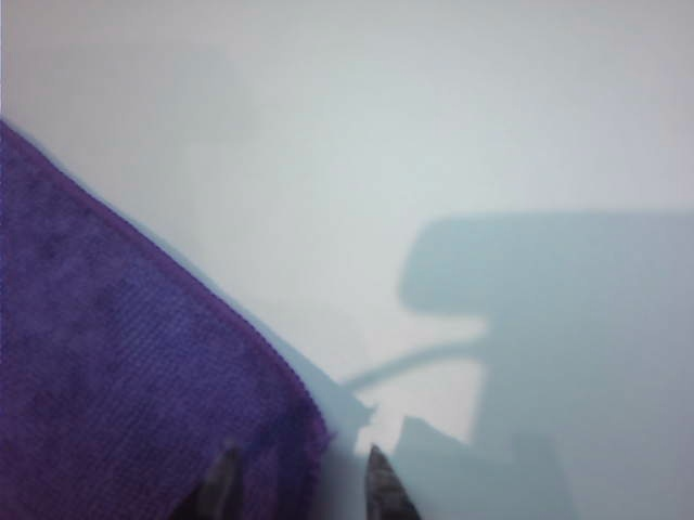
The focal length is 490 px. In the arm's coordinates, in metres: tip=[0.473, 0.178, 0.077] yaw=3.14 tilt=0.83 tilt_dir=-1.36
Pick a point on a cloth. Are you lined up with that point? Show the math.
Cloth: at (131, 373)
Going straight down, the gripper lands at: (346, 436)
Offset right in the picture ~ -0.056 m
Offset up in the picture ~ 0.015 m
Picture right, in the arm's axes = (cos(yaw), sin(yaw)) = (cos(3.14), sin(3.14)) = (-1.000, 0.002)
Picture up, in the arm's axes = (-sin(yaw), cos(yaw)) = (-0.002, -1.000)
Move = offset right * picture right + offset up * picture up = -0.056 * (-1.000, 0.002) + 0.015 * (-0.002, -1.000) = (0.056, -0.015) m
Goal = tip + move = (0.473, 0.178) + (0.056, -0.015) = (0.529, 0.163) m
Length of the move = sqrt(0.056**2 + (-0.015)**2) = 0.058 m
Lined up (within 0.02 m)? 0.058 >= 0.02, so no
